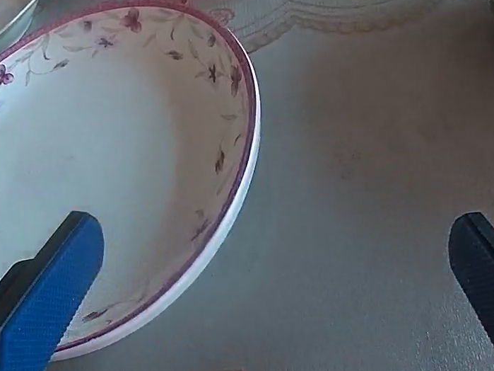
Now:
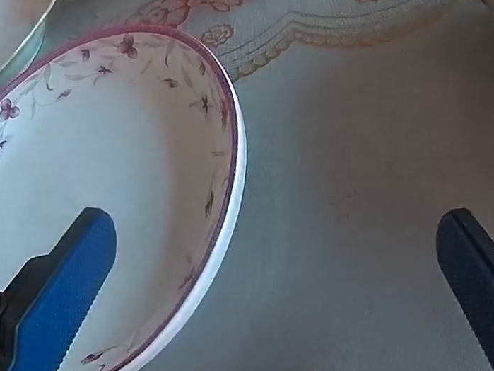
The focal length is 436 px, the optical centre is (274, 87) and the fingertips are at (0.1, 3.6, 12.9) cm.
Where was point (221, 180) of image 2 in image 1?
[234, 139]
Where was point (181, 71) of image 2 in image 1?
[187, 45]
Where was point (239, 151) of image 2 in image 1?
[256, 110]
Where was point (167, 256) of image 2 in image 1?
[173, 216]
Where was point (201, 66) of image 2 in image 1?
[210, 38]
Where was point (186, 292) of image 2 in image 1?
[202, 243]
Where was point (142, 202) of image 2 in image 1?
[146, 166]
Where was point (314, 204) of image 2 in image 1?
[320, 166]
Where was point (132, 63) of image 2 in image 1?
[134, 37]
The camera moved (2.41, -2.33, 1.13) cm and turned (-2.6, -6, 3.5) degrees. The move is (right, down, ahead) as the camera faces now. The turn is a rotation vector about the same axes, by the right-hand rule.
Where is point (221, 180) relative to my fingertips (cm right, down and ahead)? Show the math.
In image 1: (234, 139)
Lens distortion: small
Without the rotation = (234, 139) rotated by (2.6, 6, -3.5) degrees = (282, 120)
Shift in x = 282 - 221 = 61 px
Pixels from centre = 282 - 274 = 8 px
Depth = (focal length · move right - pixels from centre · move ahead) / shift = (436 · 2.41 - 8 · 1.13) / 61 = (1050.76 - 9.04) / 61 = 1041.72 / 61 = 17.1 cm
Right of the camera = (x - centre x) · depth / focal length = (221 - 274) · 17.1 / 436 = -2.1 cm
Down from the camera = (y - centre y) · depth / focal length = (180 - 87) · 17.1 / 436 = 3.6 cm
Offset = (right, down, depth) - fingertips = (-2.1, 3.6, 17.1) - (0.1, 3.6, 12.9) = (-2.2, 0.0, 4.2) cm
Would the fingertips close on that exact spot? no
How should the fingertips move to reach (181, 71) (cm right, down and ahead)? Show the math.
In image 1: (187, 45)
Lens distortion: small
Without the rotation = (187, 45) rotated by (2.6, 6, -3.5) degrees = (230, 30)
Shift in x = 230 - 181 = 49 px
Pixels from centre = 230 - 274 = -44 px
Depth = (focal length · move right - pixels from centre · move ahead) / shift = (436 · 2.41 - (-44) · 1.13) / 49 = (1050.76 - (-49.72)) / 49 = 1100.48 / 49 = 22.5 cm
Right of the camera = (x - centre x) · depth / focal length = (181 - 274) · 22.5 / 436 = -4.8 cm
Down from the camera = (y - centre y) · depth / focal length = (71 - 87) · 22.5 / 436 = -0.8 cm
Offset = (right, down, depth) - fingertips = (-4.8, -0.8, 22.5) - (0.1, 3.6, 12.9) = (-4.9, -4.4, 9.6) cm
Would the fingertips close on that exact spot? no
